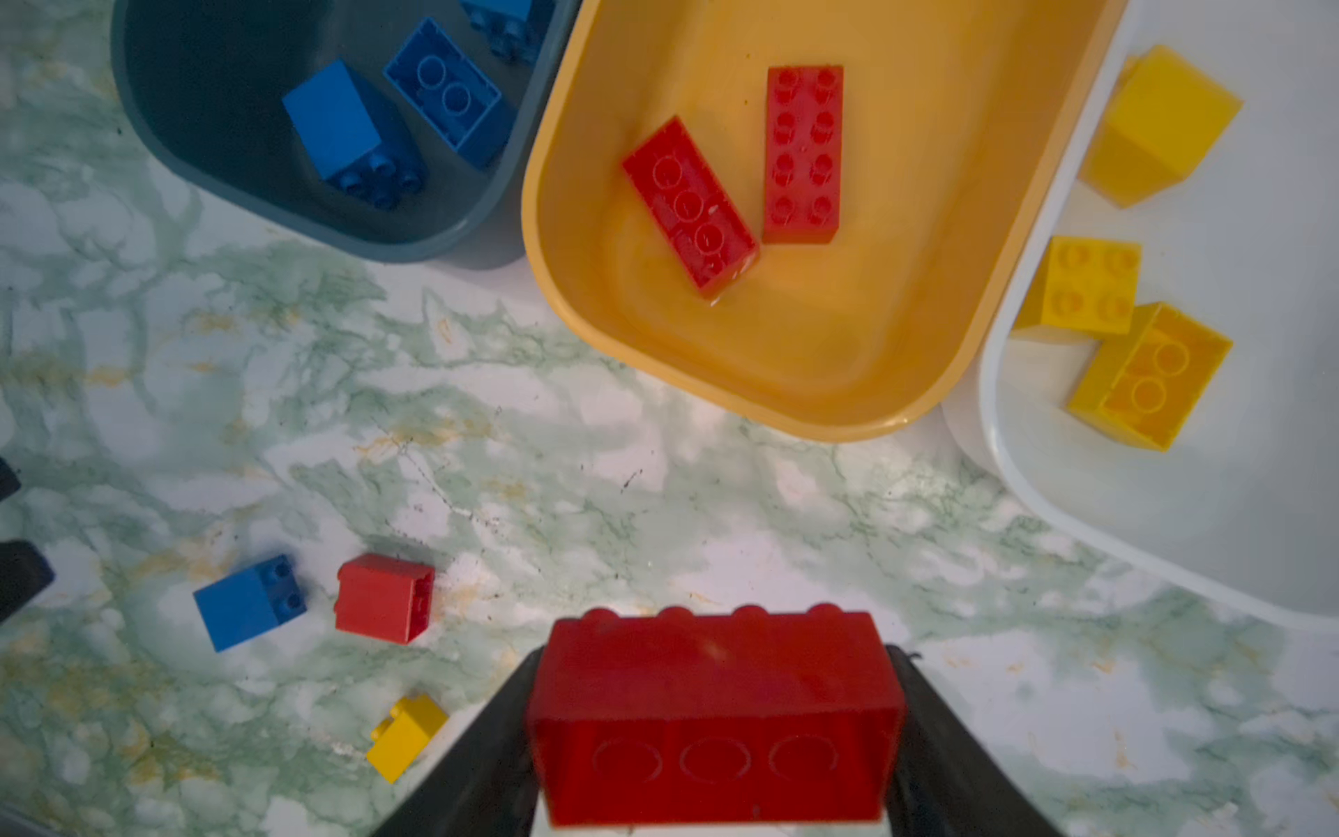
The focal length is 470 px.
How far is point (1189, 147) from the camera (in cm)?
17.4
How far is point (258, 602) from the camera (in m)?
0.23
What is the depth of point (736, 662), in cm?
8.4
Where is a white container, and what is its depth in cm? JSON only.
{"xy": [1160, 506], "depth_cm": 21.0}
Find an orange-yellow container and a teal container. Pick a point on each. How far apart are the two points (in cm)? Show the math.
Orange-yellow container: pixel (832, 347), depth ~ 21.7 cm
Teal container: pixel (216, 74), depth ~ 20.0 cm
Difference across the image ~ 28.9 cm
Depth difference = 21.7 - 20.0 = 1.7 cm
Total distance = sqrt(difference across the image**2 + depth difference**2) = sqrt(28.9**2 + 1.7**2) = 28.9 cm
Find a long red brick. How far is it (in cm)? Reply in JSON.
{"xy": [714, 724], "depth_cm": 7.7}
